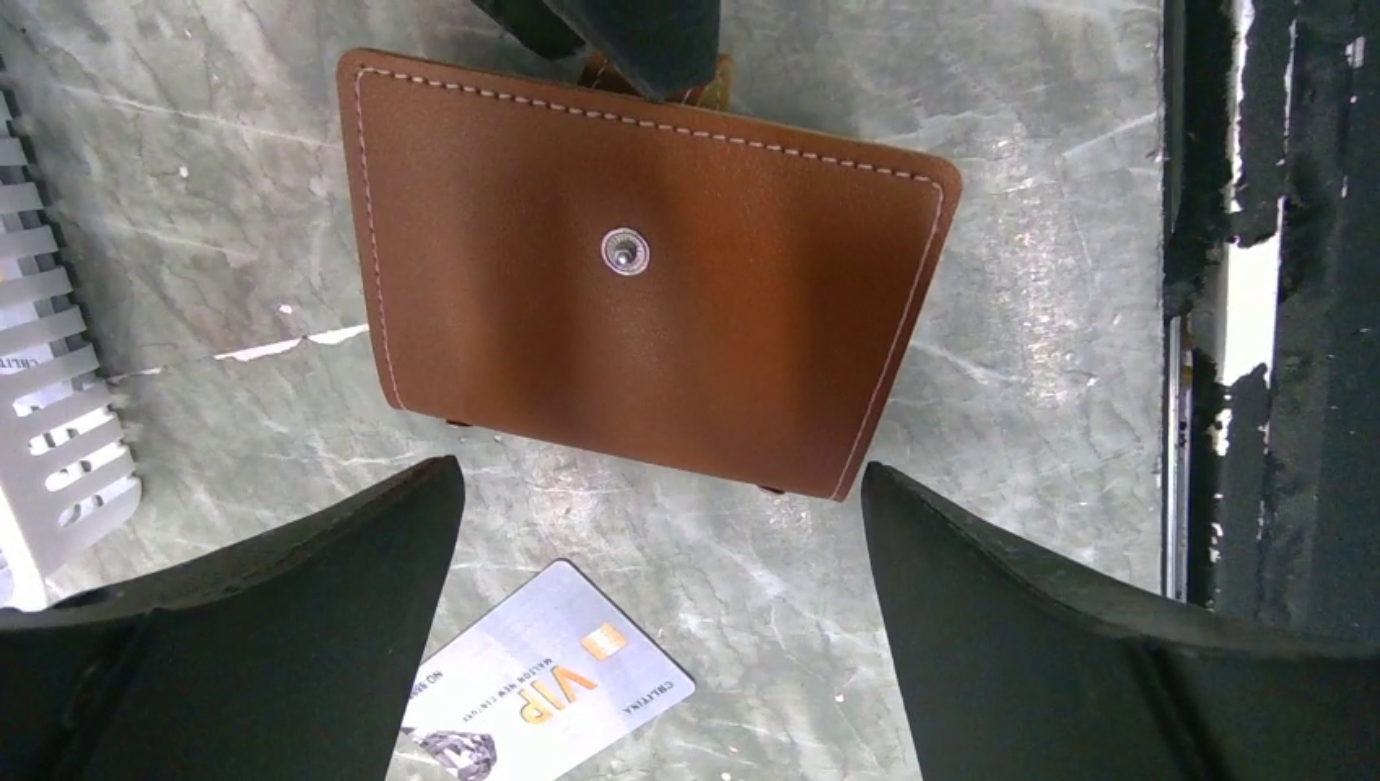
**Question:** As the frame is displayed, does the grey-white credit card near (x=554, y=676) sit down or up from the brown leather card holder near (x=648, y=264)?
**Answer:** down

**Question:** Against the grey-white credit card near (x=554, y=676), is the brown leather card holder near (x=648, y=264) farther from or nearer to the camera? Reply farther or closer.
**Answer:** closer

